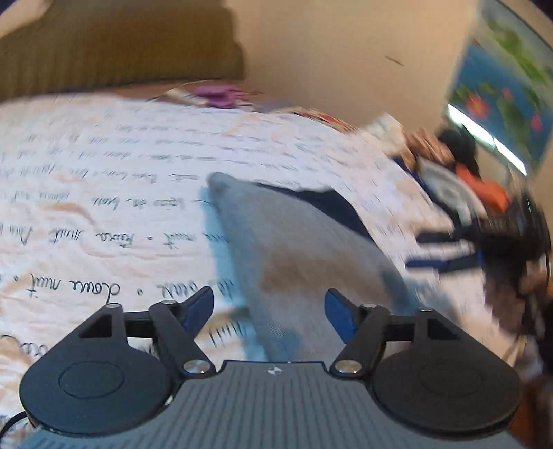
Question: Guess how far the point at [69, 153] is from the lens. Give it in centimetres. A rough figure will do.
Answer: 30

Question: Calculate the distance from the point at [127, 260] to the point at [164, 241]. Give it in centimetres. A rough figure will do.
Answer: 4

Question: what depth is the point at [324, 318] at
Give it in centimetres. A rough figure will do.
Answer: 20

